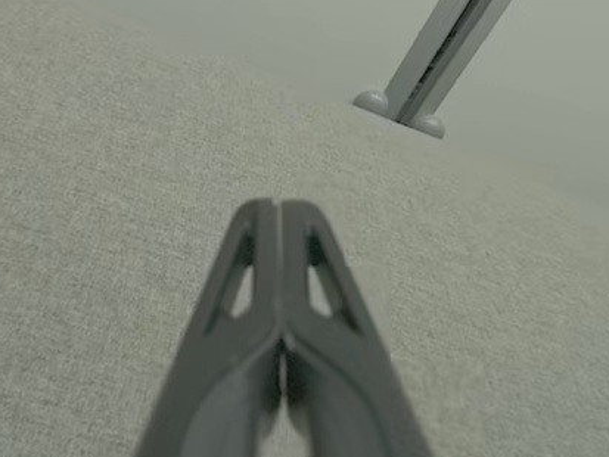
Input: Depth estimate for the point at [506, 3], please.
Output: 732 millimeters
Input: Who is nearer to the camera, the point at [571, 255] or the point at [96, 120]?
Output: The point at [96, 120]
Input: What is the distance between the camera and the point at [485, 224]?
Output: 382 millimeters
